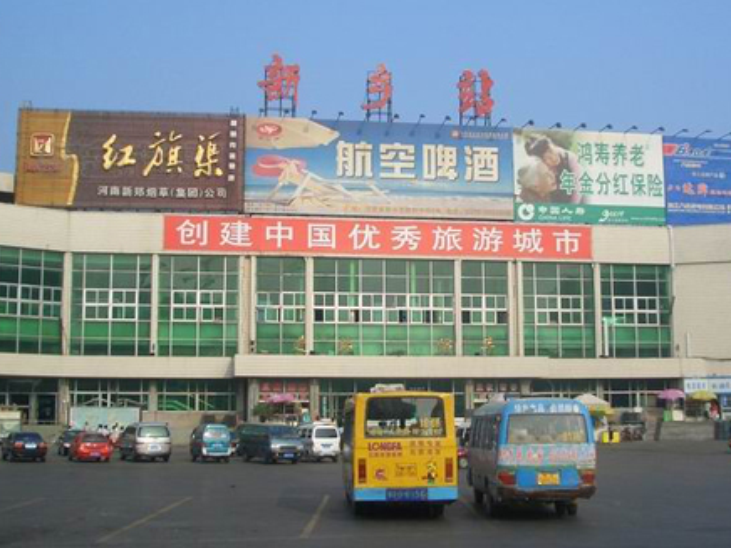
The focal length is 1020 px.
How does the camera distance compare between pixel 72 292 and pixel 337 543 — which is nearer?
pixel 337 543

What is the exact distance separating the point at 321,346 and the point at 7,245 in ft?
63.6

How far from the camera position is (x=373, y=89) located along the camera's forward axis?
6677 centimetres

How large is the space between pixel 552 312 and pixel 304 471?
34.6 metres

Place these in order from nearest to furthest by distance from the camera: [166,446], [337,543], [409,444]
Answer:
1. [337,543]
2. [409,444]
3. [166,446]

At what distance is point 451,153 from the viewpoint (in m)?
66.4

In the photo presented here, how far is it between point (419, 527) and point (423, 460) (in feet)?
4.33

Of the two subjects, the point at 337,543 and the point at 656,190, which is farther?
the point at 656,190

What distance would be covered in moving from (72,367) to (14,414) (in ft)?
14.9

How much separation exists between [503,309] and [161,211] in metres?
22.4

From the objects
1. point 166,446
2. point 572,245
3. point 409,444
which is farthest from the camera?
point 572,245

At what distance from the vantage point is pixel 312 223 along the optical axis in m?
62.4

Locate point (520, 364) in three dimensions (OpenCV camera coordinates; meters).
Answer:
(9.62, 5.62, 63.30)

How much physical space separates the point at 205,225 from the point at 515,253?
19.5m

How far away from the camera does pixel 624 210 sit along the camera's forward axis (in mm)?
67874

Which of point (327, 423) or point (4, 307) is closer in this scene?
point (327, 423)

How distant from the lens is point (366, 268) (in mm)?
63348

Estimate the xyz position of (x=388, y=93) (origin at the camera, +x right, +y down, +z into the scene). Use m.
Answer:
(1.48, -11.87, 66.72)

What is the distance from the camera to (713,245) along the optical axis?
218ft

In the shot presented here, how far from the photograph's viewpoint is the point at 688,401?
65.8 meters

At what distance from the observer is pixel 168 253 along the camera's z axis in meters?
61.5

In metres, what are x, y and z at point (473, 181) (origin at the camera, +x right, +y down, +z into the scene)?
(7.01, -5.98, 66.06)

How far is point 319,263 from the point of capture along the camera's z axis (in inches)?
2482
